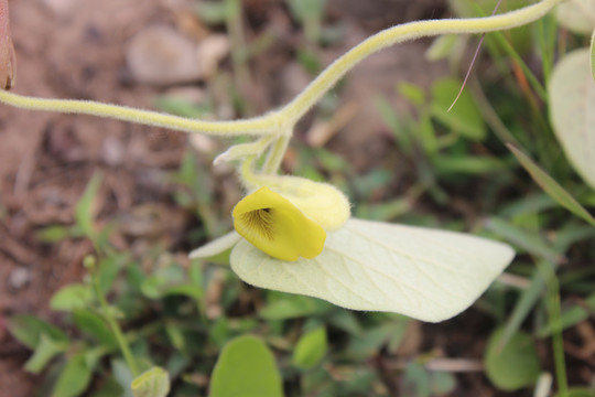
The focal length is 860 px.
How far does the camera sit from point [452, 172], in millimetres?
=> about 252 mm
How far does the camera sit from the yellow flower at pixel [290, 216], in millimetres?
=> about 167 mm
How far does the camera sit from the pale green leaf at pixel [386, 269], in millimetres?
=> about 183 mm
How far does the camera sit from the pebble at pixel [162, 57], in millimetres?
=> about 277 mm
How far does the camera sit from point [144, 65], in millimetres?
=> about 275 mm
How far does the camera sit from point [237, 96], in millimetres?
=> about 269 mm
